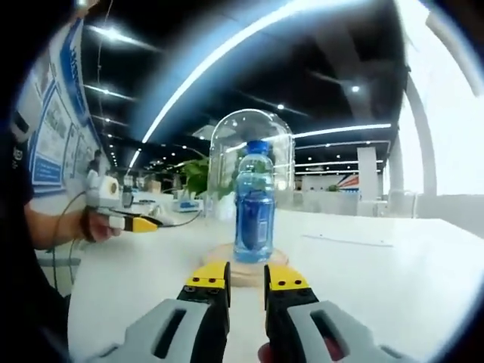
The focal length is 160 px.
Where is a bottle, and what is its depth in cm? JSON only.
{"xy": [254, 181], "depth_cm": 24.7}
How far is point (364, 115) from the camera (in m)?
2.843
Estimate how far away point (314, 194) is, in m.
1.167
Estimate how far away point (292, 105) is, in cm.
307.7
